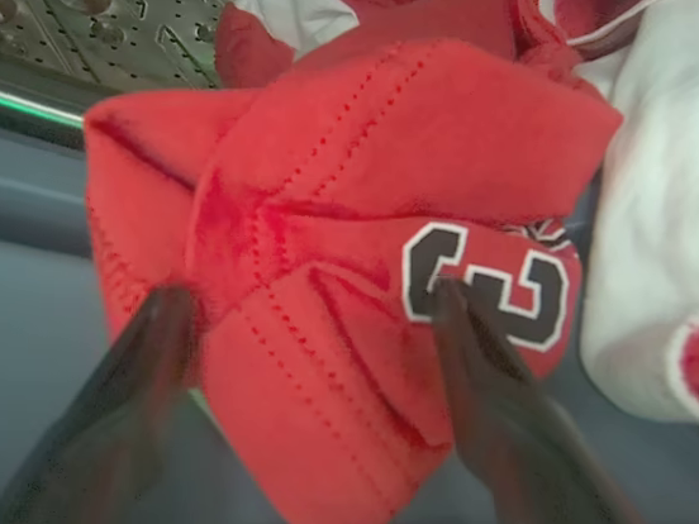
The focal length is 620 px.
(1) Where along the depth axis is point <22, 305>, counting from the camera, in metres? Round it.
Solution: 0.13 m.
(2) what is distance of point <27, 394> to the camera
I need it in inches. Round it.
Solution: 5 in.
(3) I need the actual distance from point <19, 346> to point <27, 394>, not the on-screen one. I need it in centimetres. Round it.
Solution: 1 cm.
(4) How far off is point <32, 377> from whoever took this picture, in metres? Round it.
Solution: 0.12 m.
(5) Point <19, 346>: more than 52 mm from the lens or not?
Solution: Yes.
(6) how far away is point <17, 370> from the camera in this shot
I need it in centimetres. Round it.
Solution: 12 cm.
